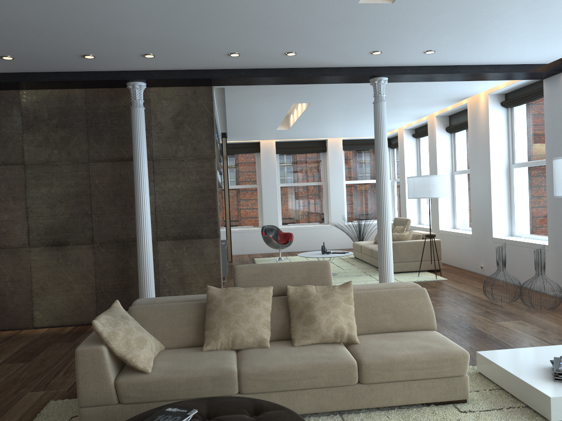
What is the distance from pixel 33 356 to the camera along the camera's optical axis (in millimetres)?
4827

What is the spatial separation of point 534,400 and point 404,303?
42.7 inches

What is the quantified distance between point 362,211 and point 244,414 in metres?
11.4

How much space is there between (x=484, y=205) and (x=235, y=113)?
4548 mm

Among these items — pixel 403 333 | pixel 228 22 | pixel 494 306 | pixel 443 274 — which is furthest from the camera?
pixel 443 274

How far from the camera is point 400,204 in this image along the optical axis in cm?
1216

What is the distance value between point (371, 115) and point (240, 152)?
465 centimetres

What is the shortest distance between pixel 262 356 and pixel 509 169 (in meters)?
6.26

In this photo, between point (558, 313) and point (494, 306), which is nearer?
point (558, 313)

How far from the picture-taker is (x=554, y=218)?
21.0 ft

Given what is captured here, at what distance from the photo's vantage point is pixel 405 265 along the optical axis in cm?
873

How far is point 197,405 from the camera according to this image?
8.67 ft

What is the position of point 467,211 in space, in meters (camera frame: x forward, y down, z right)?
(9.43, 0.03, 3.62)

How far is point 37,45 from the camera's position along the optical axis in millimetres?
4576

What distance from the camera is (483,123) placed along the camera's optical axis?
8072 millimetres

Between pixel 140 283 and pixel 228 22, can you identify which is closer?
pixel 228 22

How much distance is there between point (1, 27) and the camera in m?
4.08

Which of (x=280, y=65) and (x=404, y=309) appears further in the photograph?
(x=280, y=65)

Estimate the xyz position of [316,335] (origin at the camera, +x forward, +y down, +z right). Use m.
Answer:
(3.50, 0.90, 0.25)

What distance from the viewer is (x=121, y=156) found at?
599 cm

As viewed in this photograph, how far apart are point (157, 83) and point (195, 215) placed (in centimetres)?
166

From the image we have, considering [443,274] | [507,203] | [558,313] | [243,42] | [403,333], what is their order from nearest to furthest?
[403,333] → [243,42] → [558,313] → [507,203] → [443,274]

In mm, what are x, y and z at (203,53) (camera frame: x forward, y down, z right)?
(5035, -1627, -803)
